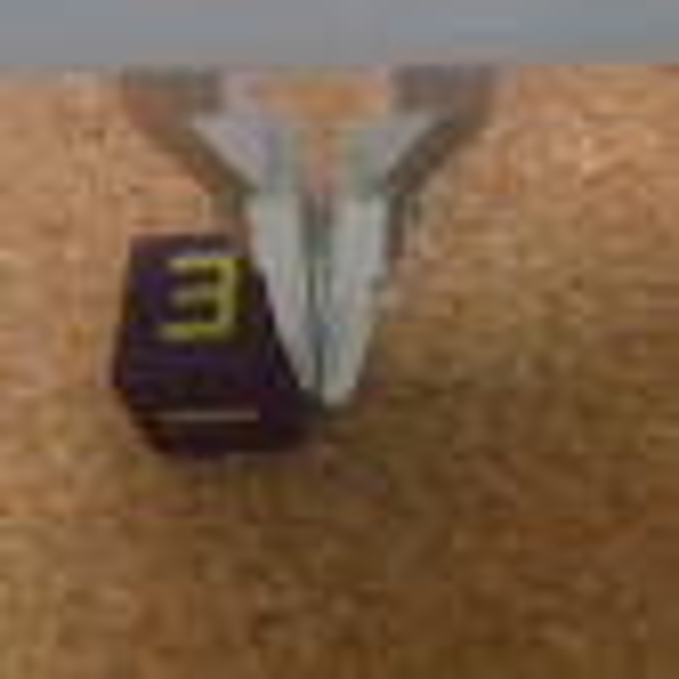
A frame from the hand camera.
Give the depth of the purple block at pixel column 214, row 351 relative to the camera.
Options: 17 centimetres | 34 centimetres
17 centimetres
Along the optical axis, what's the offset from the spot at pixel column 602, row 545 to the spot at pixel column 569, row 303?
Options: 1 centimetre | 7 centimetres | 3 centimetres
3 centimetres
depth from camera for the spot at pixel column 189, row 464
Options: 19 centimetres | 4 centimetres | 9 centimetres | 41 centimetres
19 centimetres
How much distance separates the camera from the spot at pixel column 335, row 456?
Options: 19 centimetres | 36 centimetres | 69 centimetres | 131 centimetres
19 centimetres
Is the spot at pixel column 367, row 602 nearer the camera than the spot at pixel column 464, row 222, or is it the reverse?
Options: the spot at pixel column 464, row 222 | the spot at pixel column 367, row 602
the spot at pixel column 367, row 602
